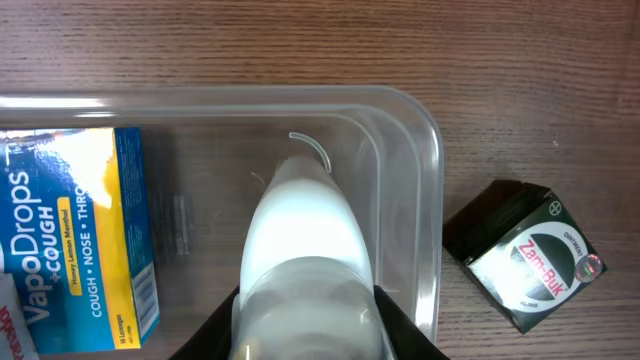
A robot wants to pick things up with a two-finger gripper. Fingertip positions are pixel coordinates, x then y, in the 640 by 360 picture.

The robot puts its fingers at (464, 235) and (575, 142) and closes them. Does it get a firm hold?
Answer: No

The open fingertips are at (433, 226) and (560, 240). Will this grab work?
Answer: No

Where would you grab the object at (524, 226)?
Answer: [[470, 302], [548, 185]]

